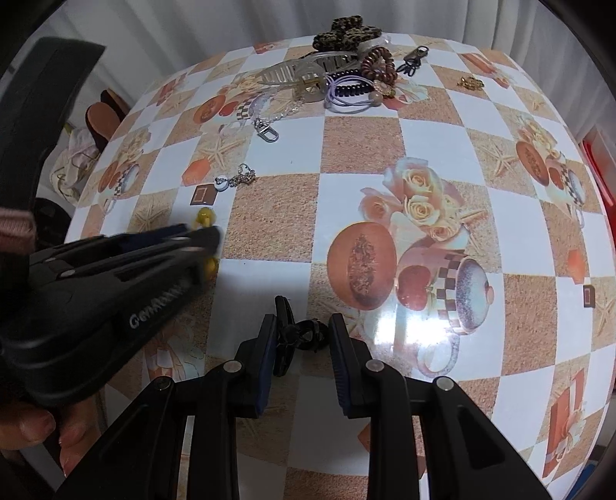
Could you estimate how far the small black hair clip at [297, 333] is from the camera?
About 4.6 in.
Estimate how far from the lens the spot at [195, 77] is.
About 10.5 in.
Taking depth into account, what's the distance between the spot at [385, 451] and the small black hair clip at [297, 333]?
About 3.3 in.
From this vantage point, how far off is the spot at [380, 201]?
About 5.6 in.
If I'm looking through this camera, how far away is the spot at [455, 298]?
About 4.6 in.
